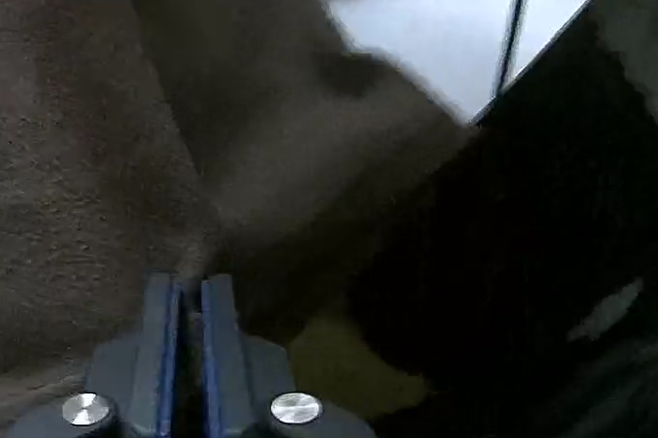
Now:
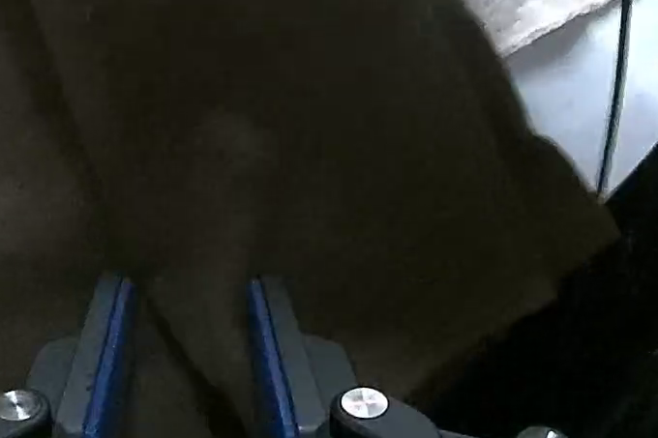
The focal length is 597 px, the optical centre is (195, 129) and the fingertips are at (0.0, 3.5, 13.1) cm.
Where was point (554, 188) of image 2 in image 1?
[386, 100]
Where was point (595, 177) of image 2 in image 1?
[451, 88]
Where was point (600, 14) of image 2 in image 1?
out of view
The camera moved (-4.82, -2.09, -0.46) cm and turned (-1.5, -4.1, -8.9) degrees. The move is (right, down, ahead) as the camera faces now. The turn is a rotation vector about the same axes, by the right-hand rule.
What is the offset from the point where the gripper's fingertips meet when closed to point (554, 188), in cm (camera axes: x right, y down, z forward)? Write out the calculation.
In image 1: (386, 100)
Lens distortion: too large to triangulate
Depth by eye ≈ 15.6 cm
Right of the camera ≈ 10.9 cm
Down from the camera ≈ 1.8 cm
From the fingertips = (right, down, depth) - fingertips = (10.9, 1.8, 15.6) - (0.0, 3.5, 13.1) = (10.9, -1.7, 2.5) cm
Between the fingers? no
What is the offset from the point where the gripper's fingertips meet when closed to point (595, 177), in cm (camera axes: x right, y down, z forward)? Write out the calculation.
In image 1: (451, 88)
Lens distortion: too large to triangulate
Depth by eye ≈ 19.8 cm
Right of the camera ≈ 15.9 cm
Down from the camera ≈ 1.9 cm
From the fingertips = (right, down, depth) - fingertips = (15.9, 1.9, 19.8) - (0.0, 3.5, 13.1) = (15.9, -1.6, 6.7) cm
Between the fingers? no
